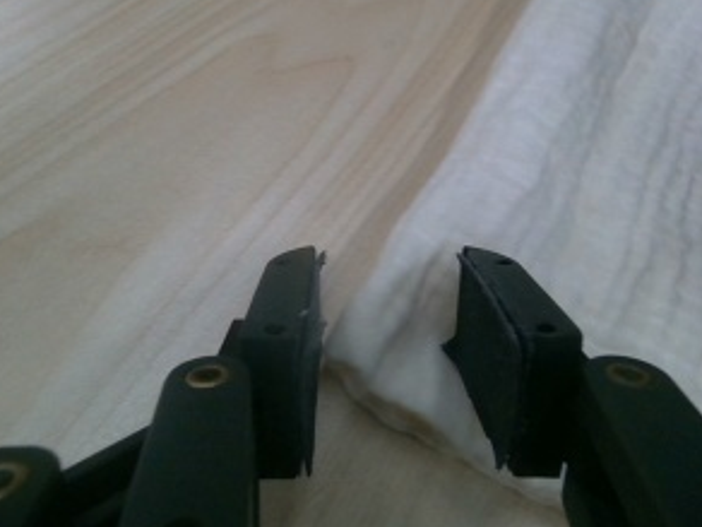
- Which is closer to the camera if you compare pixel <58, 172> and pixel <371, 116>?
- pixel <58, 172>
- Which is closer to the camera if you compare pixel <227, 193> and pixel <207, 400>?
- pixel <207, 400>
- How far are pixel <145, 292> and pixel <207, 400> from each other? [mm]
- 52 millimeters
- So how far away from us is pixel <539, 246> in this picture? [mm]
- 115 millimeters
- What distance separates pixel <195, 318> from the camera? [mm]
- 108 millimeters
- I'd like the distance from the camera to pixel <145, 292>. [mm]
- 108 millimeters
